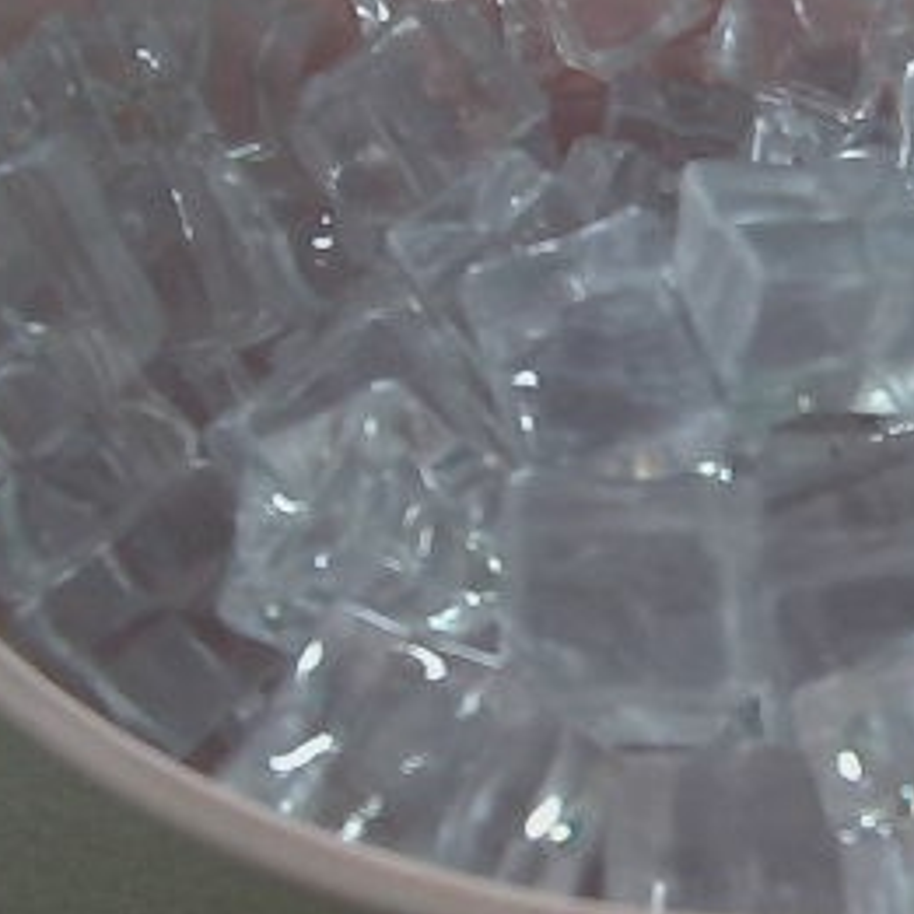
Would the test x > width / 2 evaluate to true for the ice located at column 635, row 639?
yes
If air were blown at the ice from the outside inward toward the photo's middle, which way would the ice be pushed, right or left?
left
